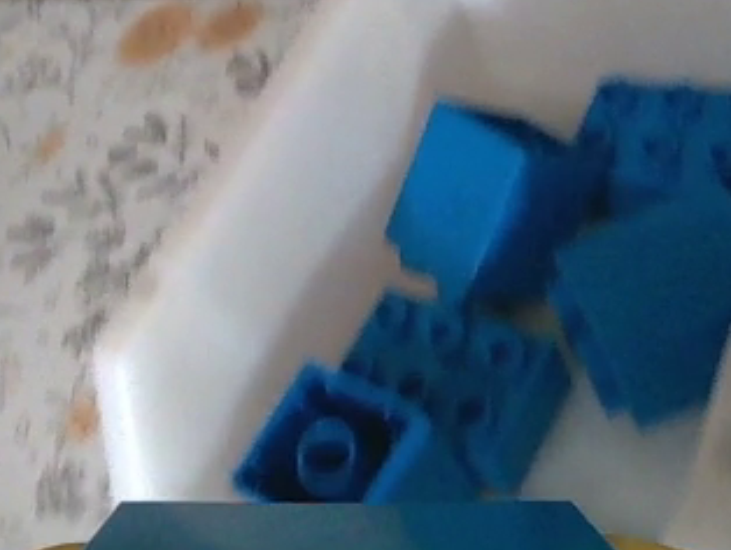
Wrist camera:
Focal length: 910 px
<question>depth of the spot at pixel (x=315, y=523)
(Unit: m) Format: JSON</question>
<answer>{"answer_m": 0.085}</answer>
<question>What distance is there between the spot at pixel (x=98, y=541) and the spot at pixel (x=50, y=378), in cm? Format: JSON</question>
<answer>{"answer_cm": 22.8}</answer>
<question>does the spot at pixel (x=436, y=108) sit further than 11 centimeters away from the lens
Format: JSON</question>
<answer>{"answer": true}</answer>
